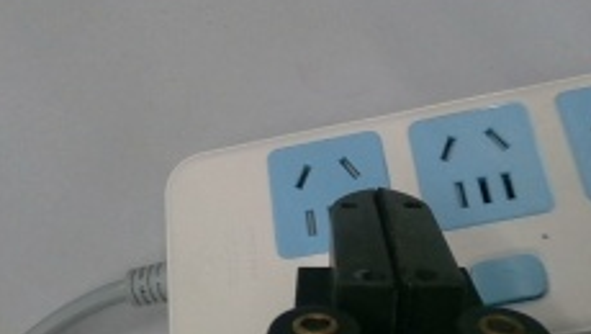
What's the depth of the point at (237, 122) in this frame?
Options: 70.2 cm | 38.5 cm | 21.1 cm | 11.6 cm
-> 21.1 cm
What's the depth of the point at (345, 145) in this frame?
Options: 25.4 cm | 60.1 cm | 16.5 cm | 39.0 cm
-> 16.5 cm
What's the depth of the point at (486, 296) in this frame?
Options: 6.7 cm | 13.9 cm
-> 13.9 cm
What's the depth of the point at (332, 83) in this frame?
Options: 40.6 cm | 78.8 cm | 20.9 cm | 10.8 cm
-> 20.9 cm
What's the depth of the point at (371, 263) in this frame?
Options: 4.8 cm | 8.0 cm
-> 8.0 cm
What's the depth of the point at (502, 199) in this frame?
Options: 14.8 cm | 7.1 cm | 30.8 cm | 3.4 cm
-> 14.8 cm
